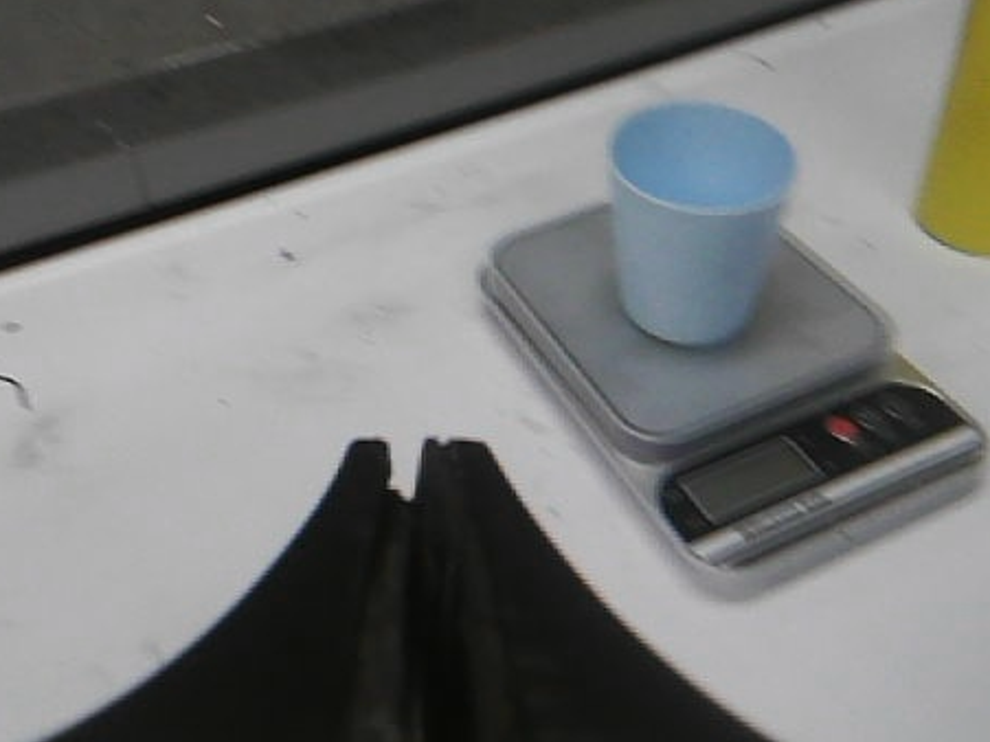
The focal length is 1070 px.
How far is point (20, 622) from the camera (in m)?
0.43
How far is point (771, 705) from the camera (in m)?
0.38
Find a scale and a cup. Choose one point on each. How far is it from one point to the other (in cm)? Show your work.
Scale: at (775, 446), depth: about 44.4 cm
Cup: at (703, 172), depth: about 47.3 cm
Offset in the image plane: about 11.8 cm
Depth offset = 47.3 - 44.4 = 2.9 cm
Straight-line distance = sqrt(offset in the image plane^2 + depth offset^2) = sqrt(11.8^2 + 2.9^2) = 12.2 cm
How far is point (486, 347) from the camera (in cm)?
53.1
